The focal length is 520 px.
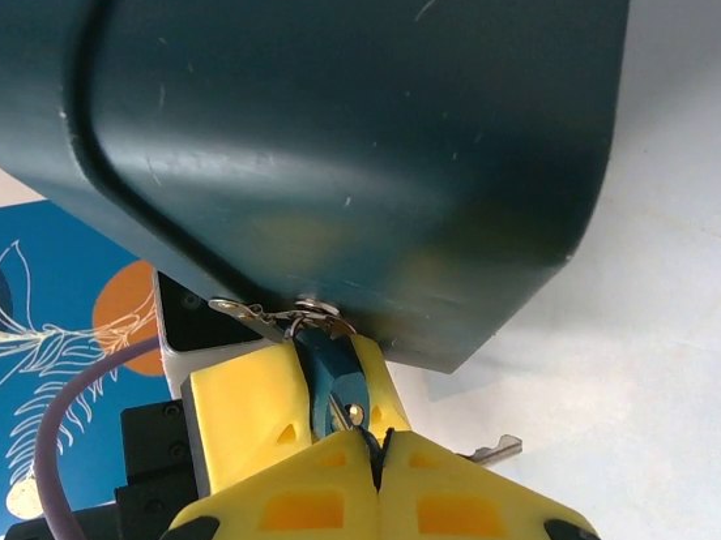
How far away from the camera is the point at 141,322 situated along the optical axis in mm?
706

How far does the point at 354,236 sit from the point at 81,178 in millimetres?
34

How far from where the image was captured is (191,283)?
11.2cm

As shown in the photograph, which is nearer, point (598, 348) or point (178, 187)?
point (178, 187)

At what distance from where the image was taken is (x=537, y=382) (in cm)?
25.2

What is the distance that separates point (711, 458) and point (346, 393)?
0.429 feet

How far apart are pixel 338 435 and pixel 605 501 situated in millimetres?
187

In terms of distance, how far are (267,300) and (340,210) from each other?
6.6cm

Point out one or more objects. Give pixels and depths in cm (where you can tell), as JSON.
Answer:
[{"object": "tin", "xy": [325, 135], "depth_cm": 5.5}, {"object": "key", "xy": [498, 450]}, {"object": "counter", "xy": [690, 356], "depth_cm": 16.1}, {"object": "padlock", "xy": [328, 367], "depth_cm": 11.4}]

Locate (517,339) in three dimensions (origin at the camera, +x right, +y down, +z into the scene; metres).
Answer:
(0.081, 0.036, 0.261)

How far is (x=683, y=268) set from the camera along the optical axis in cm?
15.6

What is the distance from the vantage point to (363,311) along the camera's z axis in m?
0.112

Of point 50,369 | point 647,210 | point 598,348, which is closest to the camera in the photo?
point 647,210

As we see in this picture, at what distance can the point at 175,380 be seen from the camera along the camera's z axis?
0.199 meters

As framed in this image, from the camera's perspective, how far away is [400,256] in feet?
0.236

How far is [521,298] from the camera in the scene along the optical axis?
0.080 m

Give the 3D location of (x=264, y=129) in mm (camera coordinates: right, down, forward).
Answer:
(-10, -15, 56)

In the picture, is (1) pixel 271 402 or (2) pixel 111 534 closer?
(1) pixel 271 402
